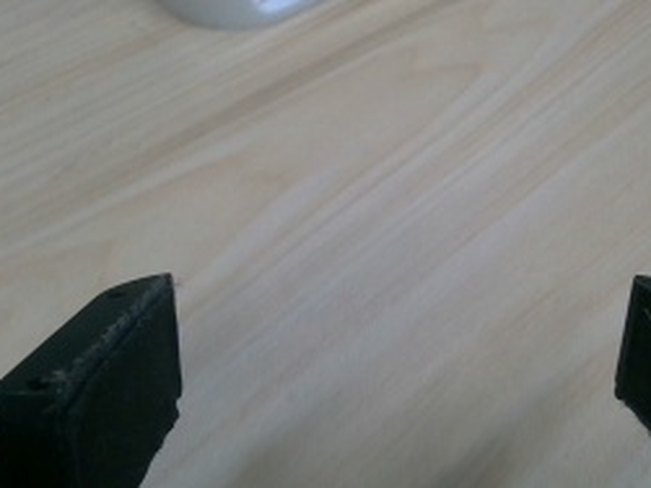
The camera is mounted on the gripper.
Operator: Which one's nearer, point (3,19) or point (296,289)?
Robot: point (296,289)
Operator: Quick sanity check: point (234,458) more than 6 cm out from the camera? Return a boolean.
Robot: true
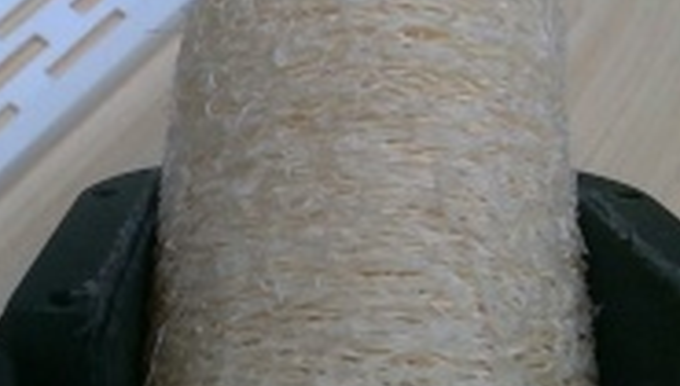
Operator: Which one's nearer, point (9,112) or point (402,193)?
Robot: point (402,193)
Operator: Quick sanity check: point (402,1) more than 5 cm out from the camera? Return a boolean.
Robot: true
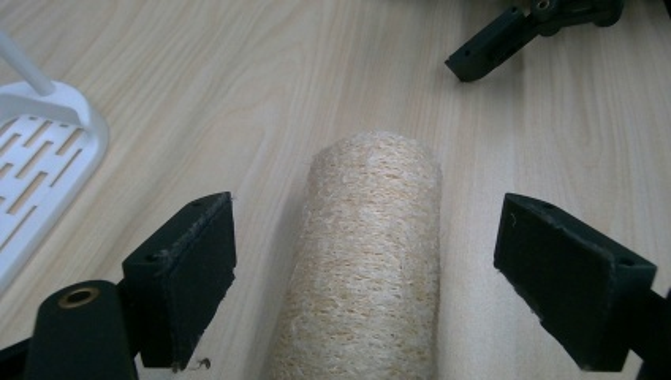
Operator: Which one's nearer, point (225,32) or point (636,140)?
Robot: point (636,140)
Operator: Quick sanity check: point (272,110) more than 10 cm out from the camera? Return a boolean.
Robot: true
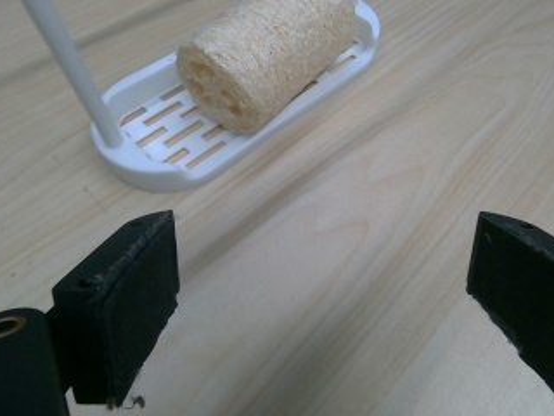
Operator: Which one's nearer, point (260,113) or point (314,123)?
Robot: point (260,113)
Operator: Quick sanity check: point (544,75) more than 10 cm out from the camera? Return a boolean.
Robot: true
